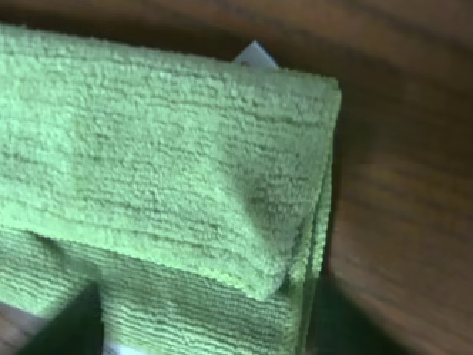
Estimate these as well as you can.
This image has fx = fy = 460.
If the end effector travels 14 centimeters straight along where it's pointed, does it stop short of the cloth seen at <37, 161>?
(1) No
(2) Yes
1
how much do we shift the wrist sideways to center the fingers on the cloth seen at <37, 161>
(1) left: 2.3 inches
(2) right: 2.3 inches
1
